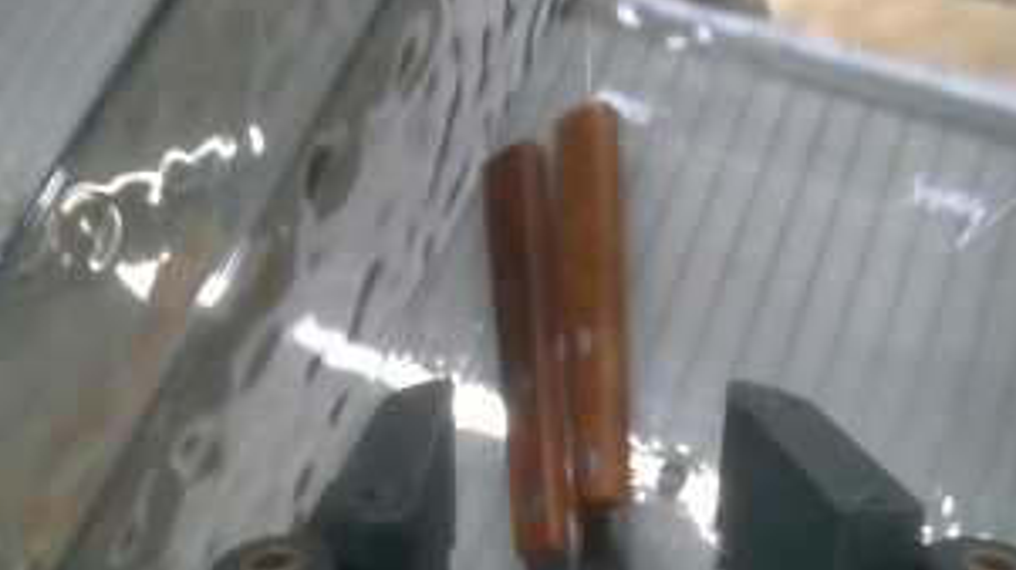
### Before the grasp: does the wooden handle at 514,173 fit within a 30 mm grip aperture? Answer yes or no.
Yes

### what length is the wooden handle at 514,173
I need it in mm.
Best guess, 100 mm.

